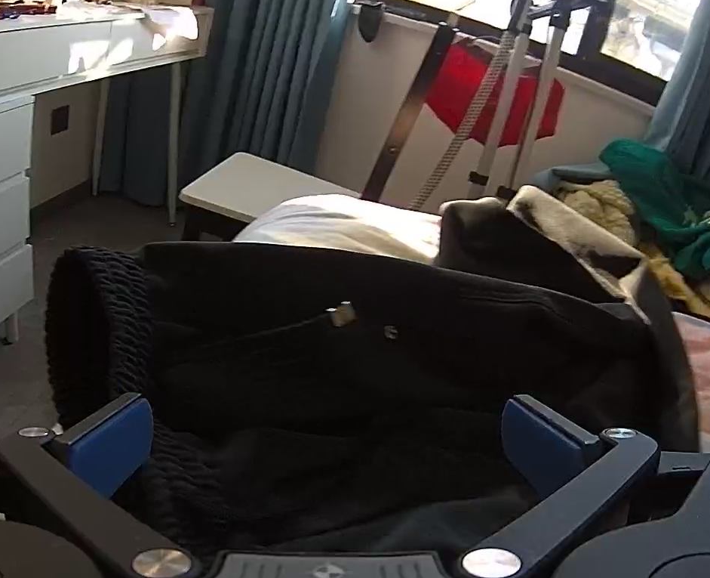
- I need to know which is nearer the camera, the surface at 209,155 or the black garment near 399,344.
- The black garment near 399,344
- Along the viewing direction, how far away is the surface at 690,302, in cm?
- 132.3 cm
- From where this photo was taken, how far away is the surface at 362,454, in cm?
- 34.6 cm
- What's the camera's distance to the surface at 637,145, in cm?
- 154.0 cm
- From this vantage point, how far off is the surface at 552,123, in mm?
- 1439 mm
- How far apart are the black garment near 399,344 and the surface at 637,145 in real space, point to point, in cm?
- 148.7 cm
